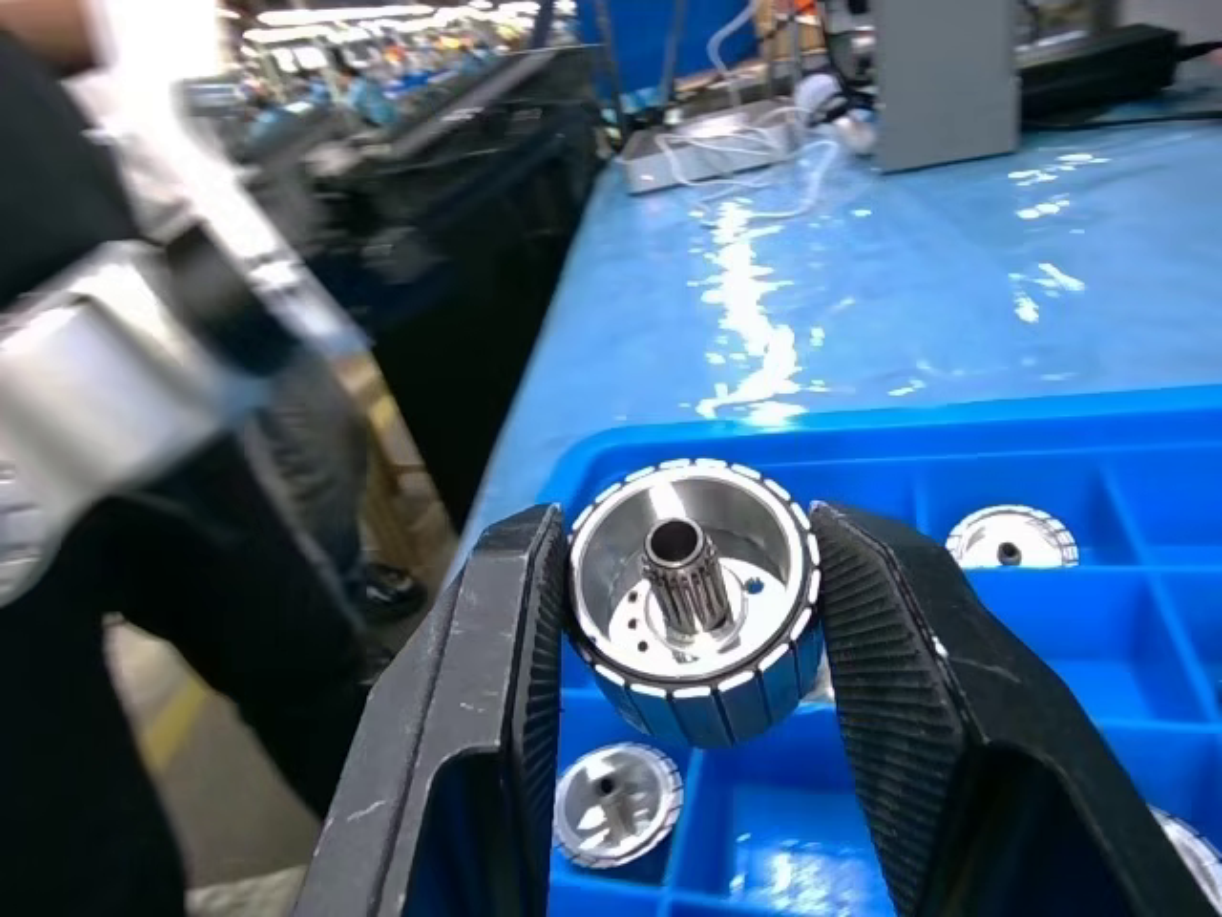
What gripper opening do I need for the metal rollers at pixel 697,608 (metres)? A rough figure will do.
0.03 metres

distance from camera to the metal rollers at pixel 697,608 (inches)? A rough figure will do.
3 inches

